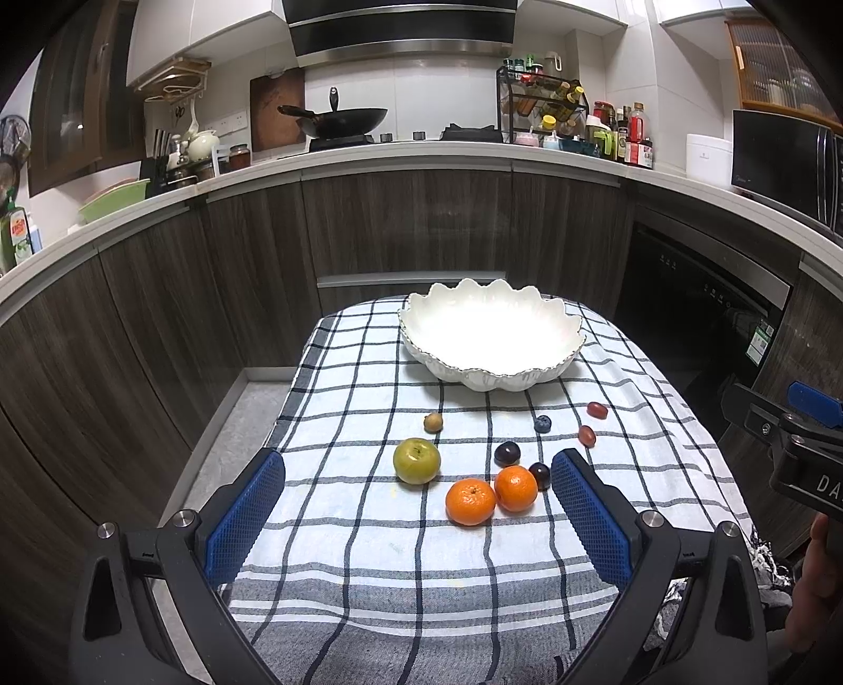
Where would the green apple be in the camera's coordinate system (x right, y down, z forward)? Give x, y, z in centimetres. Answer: (-0.1, 9.6, 29.7)
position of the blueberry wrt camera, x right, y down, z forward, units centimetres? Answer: (14.9, 7.8, 36.4)
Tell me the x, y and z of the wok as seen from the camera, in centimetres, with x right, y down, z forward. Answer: (-24.2, -76.6, 82.1)
